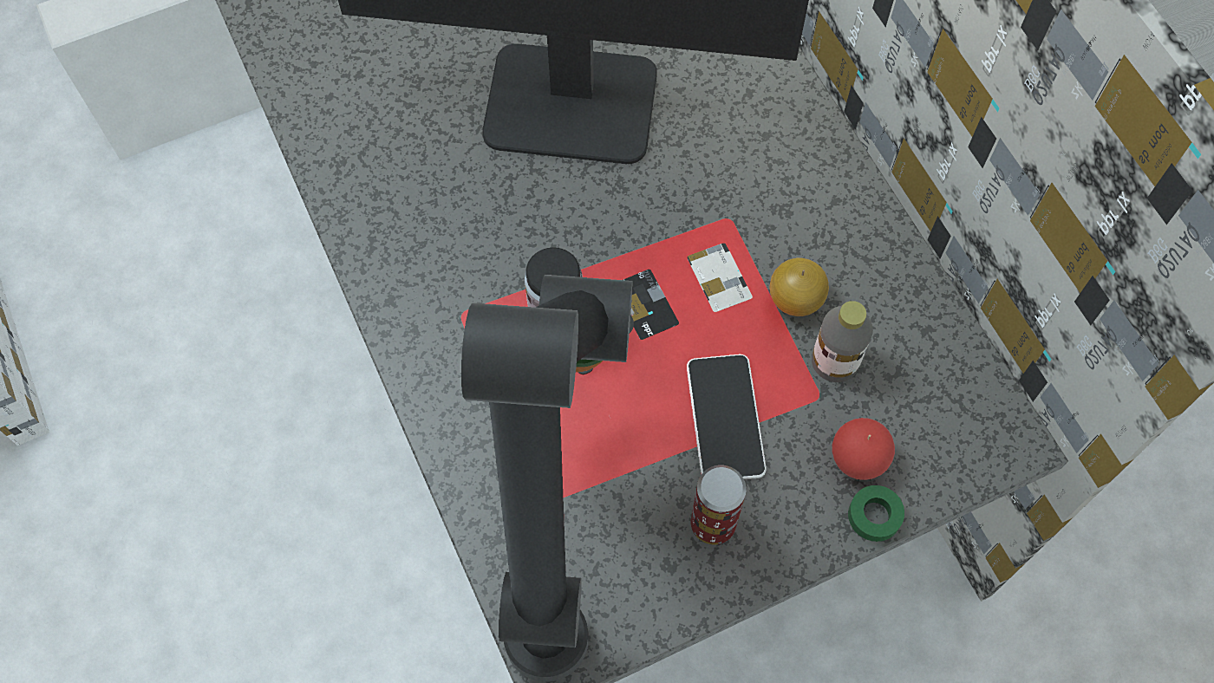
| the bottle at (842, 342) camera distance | 5 ft |
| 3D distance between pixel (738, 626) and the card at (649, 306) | 3 ft |
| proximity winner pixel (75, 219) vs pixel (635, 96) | pixel (635, 96) |
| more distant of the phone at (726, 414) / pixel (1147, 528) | pixel (1147, 528) |
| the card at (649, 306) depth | 6 ft |
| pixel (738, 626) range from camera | 8 ft |
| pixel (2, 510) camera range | 8 ft |
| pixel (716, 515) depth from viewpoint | 5 ft |
